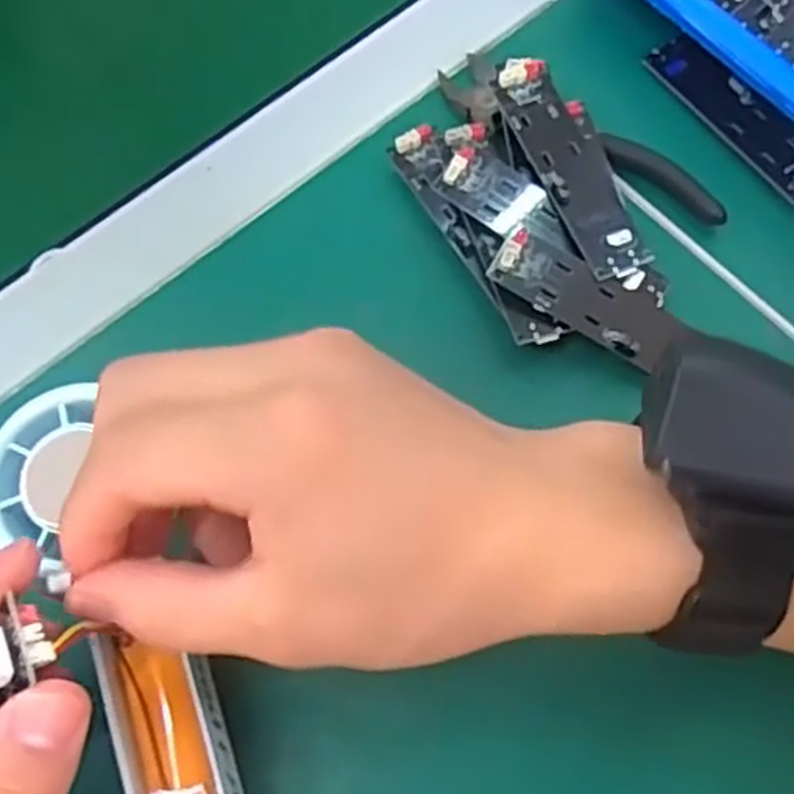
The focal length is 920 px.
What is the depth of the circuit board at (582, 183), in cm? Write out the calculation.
Edge pixels: (509, 58), (637, 273)
Actual size ≈ 9.1 cm
Apparent size = √((637 - 509)² + (273 - 58)²) = 250 px
Distance = focal length · actual size / apparent size = 920 · 9.1 / 250 = 33.5 cm
